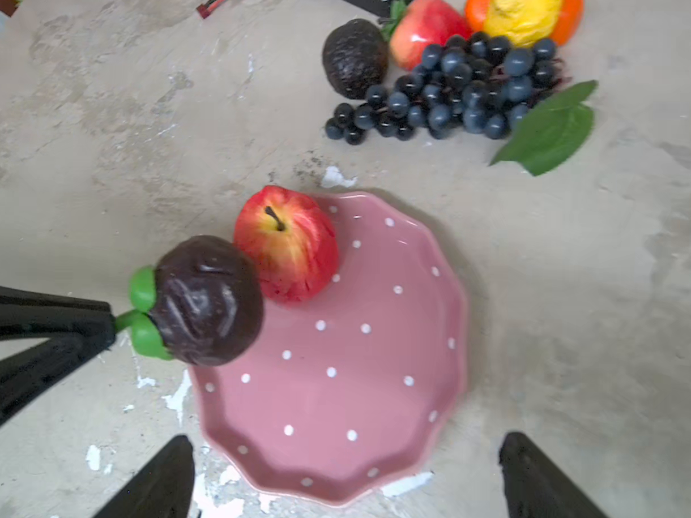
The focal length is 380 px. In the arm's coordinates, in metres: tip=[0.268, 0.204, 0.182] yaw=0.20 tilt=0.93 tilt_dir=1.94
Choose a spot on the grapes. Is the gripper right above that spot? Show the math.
Grapes: pixel (455, 85)
Spot straight below the gripper: (399, 450)
Gap right in the picture ≈ 0.056 m
Gap up in the picture ≈ 0.222 m
Picture right, in the arm's axes = (cos(yaw), sin(yaw)) = (cos(0.20), sin(0.20)) = (0.980, 0.199)
Picture up, in the arm's axes = (-sin(yaw), cos(yaw)) = (-0.199, 0.980)
Move = gap right * picture right + gap up * picture up = 0.056 * (0.980, 0.199) + 0.222 * (-0.199, 0.980) = (0.011, 0.229) m
New position = tip + move = (0.268, 0.204) + (0.011, 0.229) = (0.279, 0.433) m
Distance to move = sqrt(0.011^2 + 0.229^2) = 0.229 m
Lined up (within 0.02 m)? 0.229 >= 0.02, so no
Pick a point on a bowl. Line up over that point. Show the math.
Bowl: pixel (360, 401)
Spot straight below the gripper: (399, 450)
Gap right in the picture ≈ -0.024 m
Gap up in the picture ≈ 0.026 m
Picture right, in the arm's axes = (cos(yaw), sin(yaw)) = (cos(0.20), sin(0.20)) = (0.980, 0.199)
Picture up, in the arm's axes = (-sin(yaw), cos(yaw)) = (-0.199, 0.980)
Move = gap right * picture right + gap up * picture up = -0.024 * (0.980, 0.199) + 0.026 * (-0.199, 0.980) = (-0.029, 0.021) m
New position = tip + move = (0.268, 0.204) + (-0.029, 0.021) = (0.239, 0.225) m
Distance to move = sqrt((-0.029)^2 + 0.021^2) = 0.036 m
Lined up to begin with (within 0.02 m)? 0.036 >= 0.02, so no
